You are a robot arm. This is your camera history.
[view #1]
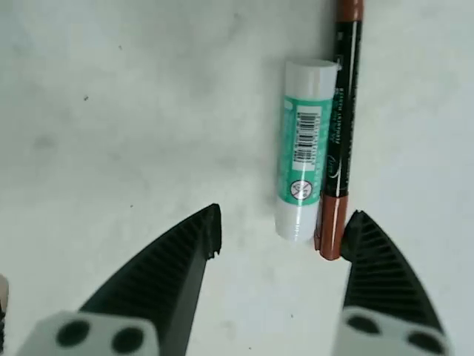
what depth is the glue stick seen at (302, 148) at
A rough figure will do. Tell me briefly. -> That's 16 cm.
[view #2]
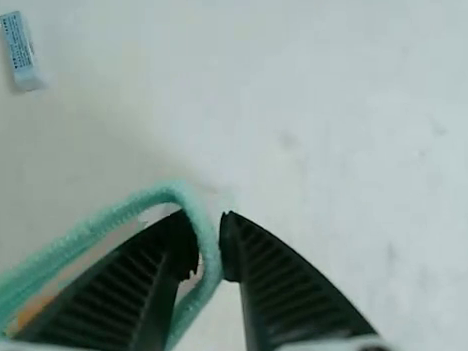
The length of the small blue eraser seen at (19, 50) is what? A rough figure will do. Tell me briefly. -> I make the small blue eraser seen at (19, 50) about 6 cm.
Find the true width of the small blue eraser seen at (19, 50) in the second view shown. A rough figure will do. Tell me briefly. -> roughly 2 cm
